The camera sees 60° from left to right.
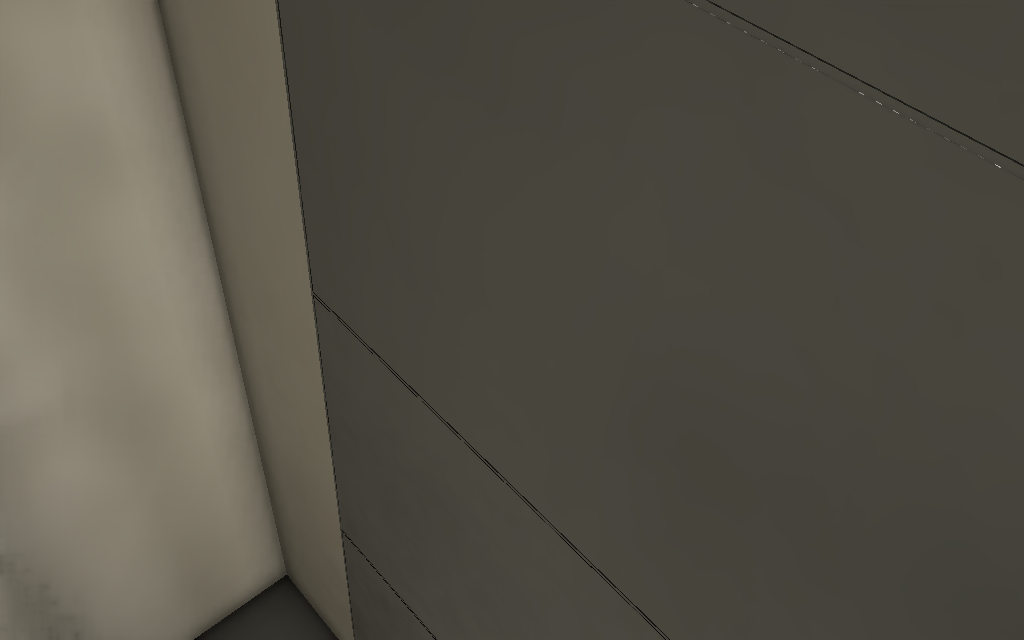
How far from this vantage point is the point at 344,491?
725mm

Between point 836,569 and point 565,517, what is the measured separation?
164 millimetres

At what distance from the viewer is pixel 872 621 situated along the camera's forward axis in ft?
1.027

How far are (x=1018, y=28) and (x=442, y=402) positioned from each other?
0.360m

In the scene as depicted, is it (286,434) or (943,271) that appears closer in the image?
(943,271)

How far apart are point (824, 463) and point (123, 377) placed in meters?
0.573

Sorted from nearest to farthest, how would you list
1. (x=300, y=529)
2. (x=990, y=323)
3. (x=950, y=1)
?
1. (x=950, y=1)
2. (x=990, y=323)
3. (x=300, y=529)

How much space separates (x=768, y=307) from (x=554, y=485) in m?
0.195

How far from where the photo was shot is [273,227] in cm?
56.8

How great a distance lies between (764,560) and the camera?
344 mm

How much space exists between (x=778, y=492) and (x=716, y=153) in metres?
0.128

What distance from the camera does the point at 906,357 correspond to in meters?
0.250

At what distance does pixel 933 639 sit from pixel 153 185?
53.7 centimetres

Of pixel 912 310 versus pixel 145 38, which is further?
pixel 145 38

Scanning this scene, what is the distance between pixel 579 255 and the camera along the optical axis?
1.119 ft

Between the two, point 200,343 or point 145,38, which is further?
point 200,343

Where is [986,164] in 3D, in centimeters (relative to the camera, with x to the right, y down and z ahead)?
(11.1, -3.6, 20.8)

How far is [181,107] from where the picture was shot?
0.591 m

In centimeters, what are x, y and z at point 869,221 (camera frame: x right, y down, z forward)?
(9.6, -2.6, 23.8)

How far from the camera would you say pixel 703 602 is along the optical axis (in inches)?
15.40

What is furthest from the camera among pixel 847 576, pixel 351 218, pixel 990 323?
pixel 351 218

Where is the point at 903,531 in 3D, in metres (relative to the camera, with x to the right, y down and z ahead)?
(0.124, 0.067, 0.282)

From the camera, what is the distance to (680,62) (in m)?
0.261
